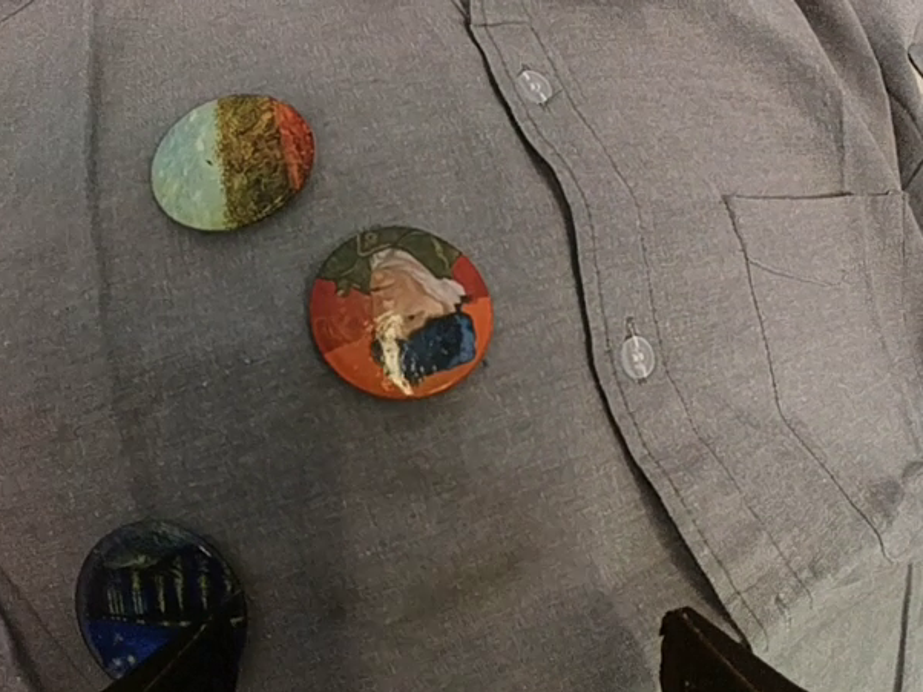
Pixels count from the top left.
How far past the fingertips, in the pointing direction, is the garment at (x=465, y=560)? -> 0.029 meters
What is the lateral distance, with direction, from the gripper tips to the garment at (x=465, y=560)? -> right 0.005 meters
